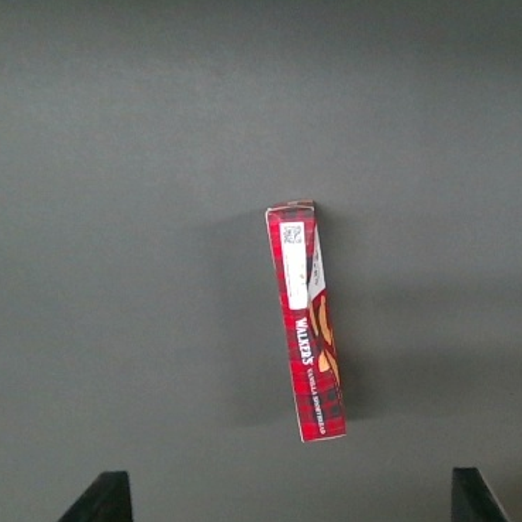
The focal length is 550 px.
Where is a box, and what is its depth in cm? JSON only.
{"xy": [311, 321], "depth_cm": 47.4}
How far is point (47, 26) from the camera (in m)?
0.517
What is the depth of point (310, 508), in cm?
62.6
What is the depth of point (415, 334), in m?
0.584
